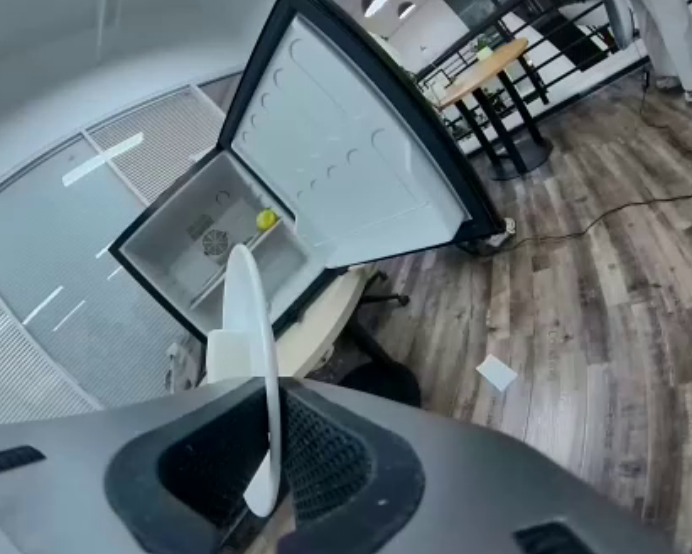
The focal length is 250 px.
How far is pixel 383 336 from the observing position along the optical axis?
1532mm

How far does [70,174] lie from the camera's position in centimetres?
95.6

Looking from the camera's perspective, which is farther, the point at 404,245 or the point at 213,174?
the point at 213,174

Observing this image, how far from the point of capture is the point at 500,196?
1697mm

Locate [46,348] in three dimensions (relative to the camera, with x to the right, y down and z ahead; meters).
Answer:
(-1.570, 0.457, 0.761)

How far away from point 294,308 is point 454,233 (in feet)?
1.466

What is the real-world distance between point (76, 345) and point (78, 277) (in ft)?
1.323

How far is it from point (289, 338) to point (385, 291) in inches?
50.29

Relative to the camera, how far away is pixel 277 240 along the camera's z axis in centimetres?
83.3

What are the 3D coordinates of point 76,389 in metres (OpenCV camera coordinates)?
(-1.401, 0.680, 0.844)

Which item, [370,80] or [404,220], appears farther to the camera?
[404,220]

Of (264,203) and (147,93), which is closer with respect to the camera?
(264,203)

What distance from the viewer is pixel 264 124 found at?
0.423 metres

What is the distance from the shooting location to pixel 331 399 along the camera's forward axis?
0.092 meters

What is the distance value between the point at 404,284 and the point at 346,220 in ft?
4.336

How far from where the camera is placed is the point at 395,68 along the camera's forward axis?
26.7cm

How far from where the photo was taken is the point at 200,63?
5.925 feet
